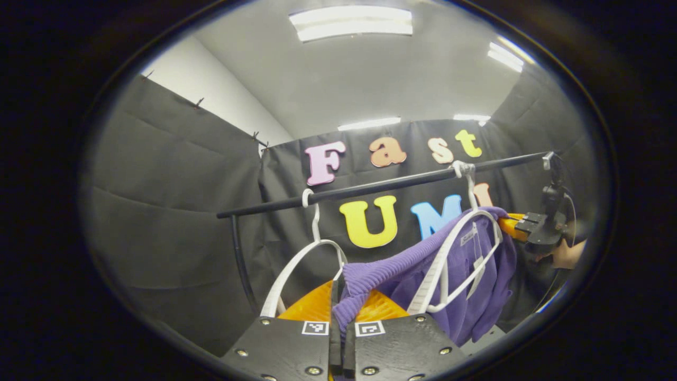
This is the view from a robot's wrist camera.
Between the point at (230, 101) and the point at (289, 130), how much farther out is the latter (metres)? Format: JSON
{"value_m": 1.49}
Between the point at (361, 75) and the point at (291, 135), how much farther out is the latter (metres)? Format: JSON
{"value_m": 1.22}
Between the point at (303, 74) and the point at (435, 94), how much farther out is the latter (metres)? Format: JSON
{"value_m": 0.25}
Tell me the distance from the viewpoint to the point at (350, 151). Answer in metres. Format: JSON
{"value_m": 1.14}
